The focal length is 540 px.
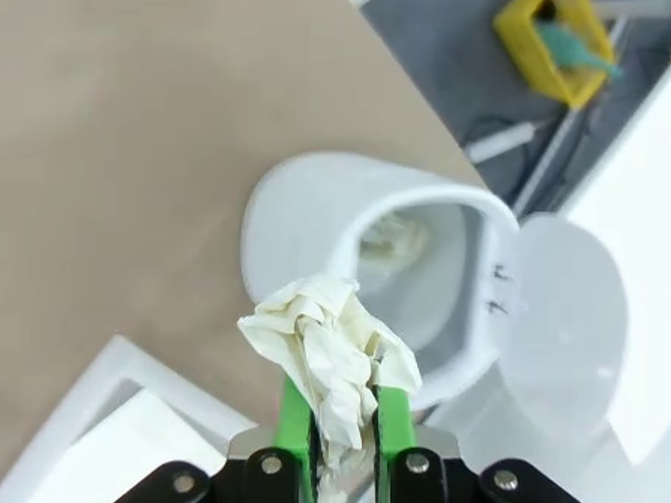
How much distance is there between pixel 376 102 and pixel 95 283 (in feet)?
0.778

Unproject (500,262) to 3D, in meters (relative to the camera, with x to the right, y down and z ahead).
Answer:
(0.097, 0.006, 0.311)

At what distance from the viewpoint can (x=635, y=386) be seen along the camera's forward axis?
716mm

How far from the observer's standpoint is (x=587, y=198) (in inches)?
21.50

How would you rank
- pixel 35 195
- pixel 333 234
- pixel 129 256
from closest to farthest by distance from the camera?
pixel 333 234 < pixel 35 195 < pixel 129 256

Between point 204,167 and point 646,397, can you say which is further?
point 646,397

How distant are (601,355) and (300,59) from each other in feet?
0.874

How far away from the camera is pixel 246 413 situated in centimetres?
42.2

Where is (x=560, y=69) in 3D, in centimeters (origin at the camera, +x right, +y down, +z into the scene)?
(70.6, -57.3, 155.2)

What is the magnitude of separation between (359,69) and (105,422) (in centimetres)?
31.9

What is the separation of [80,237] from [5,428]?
158 millimetres

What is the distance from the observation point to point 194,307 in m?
0.378

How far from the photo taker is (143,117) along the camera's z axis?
1.063ft

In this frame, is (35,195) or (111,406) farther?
(111,406)

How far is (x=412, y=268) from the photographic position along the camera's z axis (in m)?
0.400

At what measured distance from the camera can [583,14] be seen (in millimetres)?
1408

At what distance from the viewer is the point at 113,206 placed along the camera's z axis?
1.088 feet

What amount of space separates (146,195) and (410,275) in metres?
0.197

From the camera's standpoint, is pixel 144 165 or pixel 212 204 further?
pixel 212 204

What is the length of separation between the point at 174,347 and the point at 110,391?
5.7 cm

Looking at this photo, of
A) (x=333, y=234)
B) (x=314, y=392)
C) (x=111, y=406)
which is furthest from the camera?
(x=111, y=406)

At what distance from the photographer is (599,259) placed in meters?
0.228

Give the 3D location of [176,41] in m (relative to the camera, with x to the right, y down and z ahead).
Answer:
(-0.102, -0.132, 0.318)
